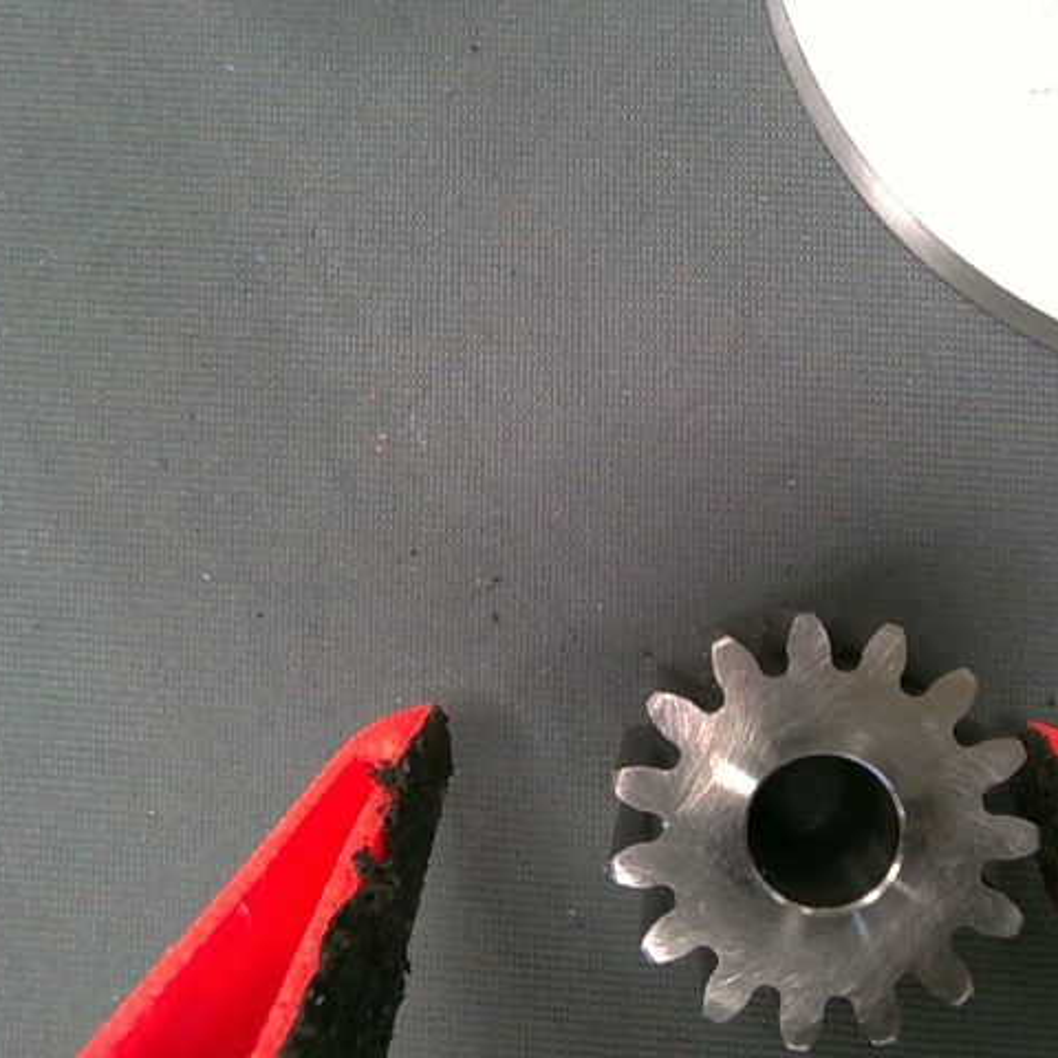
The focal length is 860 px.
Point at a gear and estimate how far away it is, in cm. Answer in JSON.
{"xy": [812, 893], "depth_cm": 8.4}
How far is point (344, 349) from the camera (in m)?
0.110
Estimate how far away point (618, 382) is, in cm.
10.9
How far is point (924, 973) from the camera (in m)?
0.081
